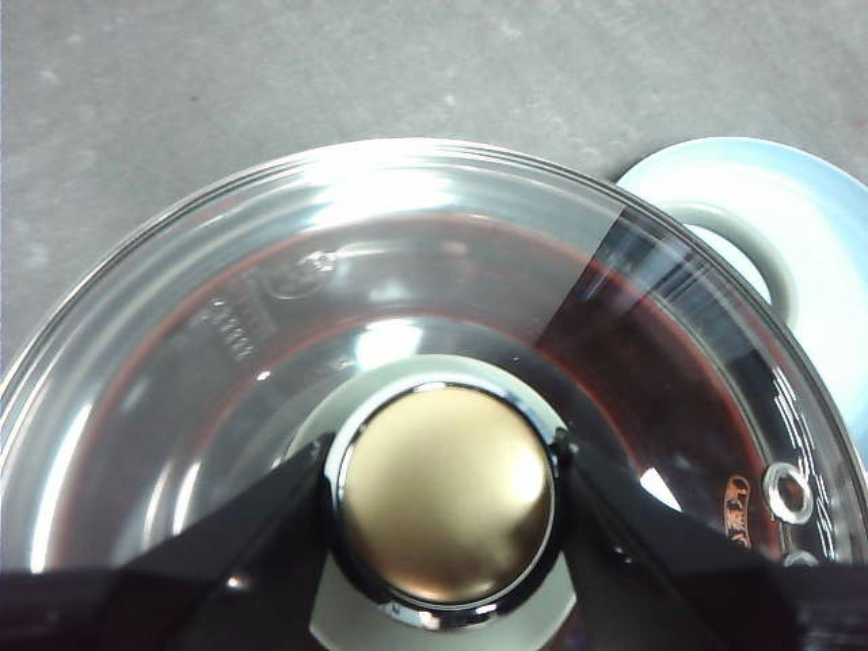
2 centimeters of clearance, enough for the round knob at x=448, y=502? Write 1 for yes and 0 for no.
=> 0
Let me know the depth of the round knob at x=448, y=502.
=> 10.9 centimeters
